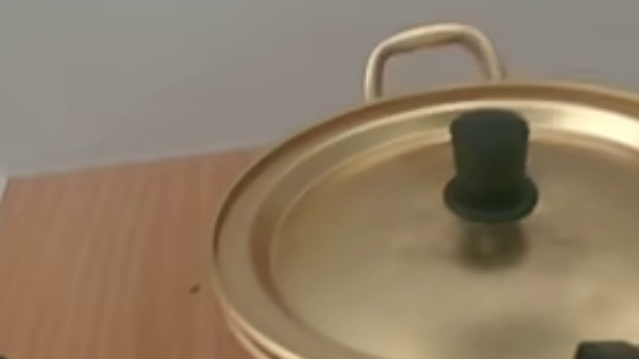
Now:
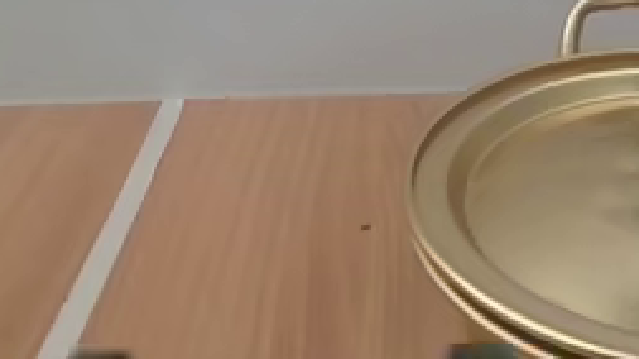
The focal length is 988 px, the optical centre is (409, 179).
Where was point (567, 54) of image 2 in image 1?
[368, 100]
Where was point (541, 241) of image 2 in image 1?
[343, 287]
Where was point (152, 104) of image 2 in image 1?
out of view
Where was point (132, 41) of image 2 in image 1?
out of view
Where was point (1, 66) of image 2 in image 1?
out of view
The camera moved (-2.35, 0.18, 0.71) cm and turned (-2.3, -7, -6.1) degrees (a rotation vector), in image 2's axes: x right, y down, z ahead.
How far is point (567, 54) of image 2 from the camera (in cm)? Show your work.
Match in image 1: (368, 100)
Lens distortion: small
With the camera's turn undone = (368, 100) rotated by (2.3, 7, 6.1) degrees = (500, 62)
Disparity in x = 500 − 567 = -67 px
Pixels from centre = 500 − 409 = 91 px
Depth = (focal length × move right − pixels from centre × move ahead) / disparity = (988 × (-2.35) − 91 × 0.71) / (-67) = (-2321.8 − 64.61) / (-67) = -2386.41 / (-67) = 35.6 cm
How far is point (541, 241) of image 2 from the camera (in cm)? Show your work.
Match in image 1: (343, 287)
Lens distortion: small
With the camera's turn undone = (343, 287) rotated by (2.3, 7, 6.1) degrees = (455, 246)
Disparity in x = 455 − 541 = -86 px
Pixels from centre = 455 − 409 = 46 px
Depth = (focal length × move right − pixels from centre × move ahead) / disparity = (988 × (-2.35) − 46 × 0.71) / (-86) = (-2321.8 − 32.66) / (-86) = -2354.46 / (-86) = 27.4 cm
